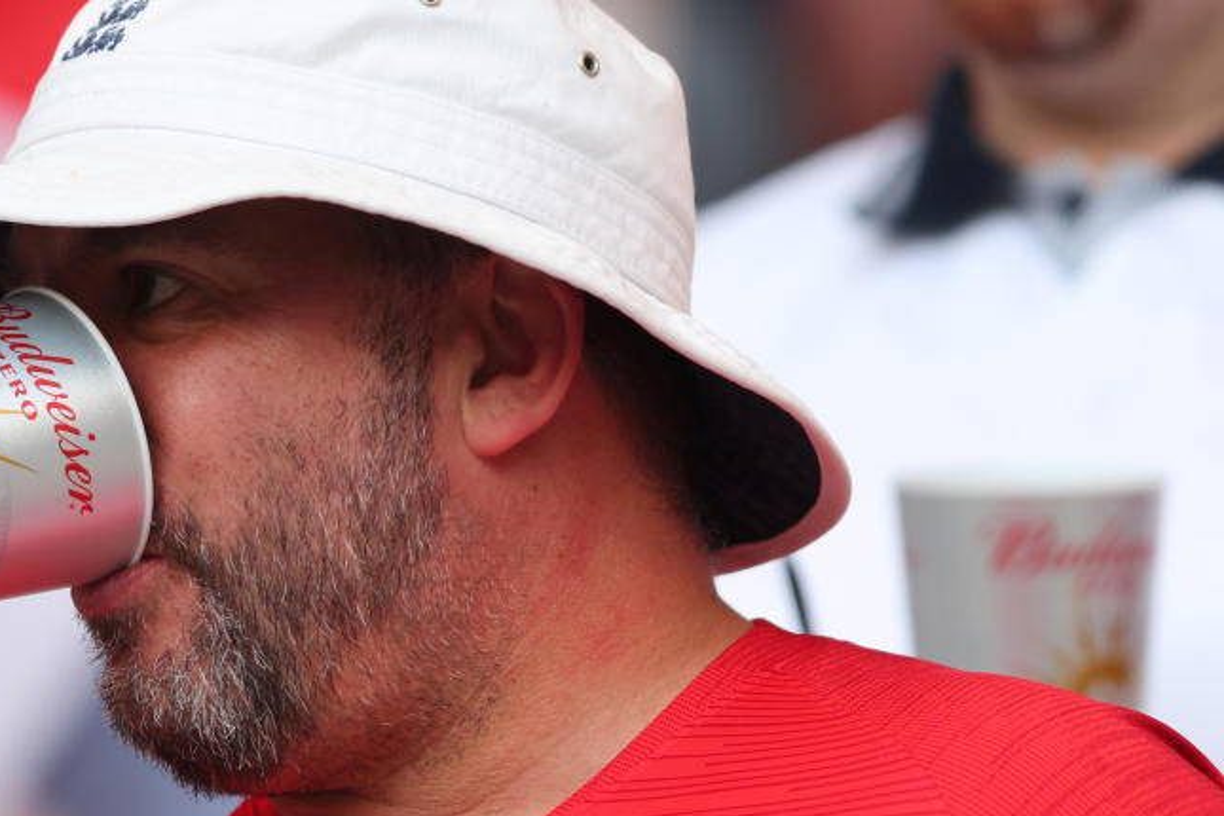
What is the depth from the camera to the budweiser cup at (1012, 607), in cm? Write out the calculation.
Edge pixels: (907, 592), (1150, 592)
Actual size parallel to the image plane ≈ 7.5 cm
Size in pixels = 1150 - 907 = 243 px
Focal length ≈ 18630 px
Depth = focal length * actual size / size in pixels = 18630 * 7.5 / 243 = 575.0 cm
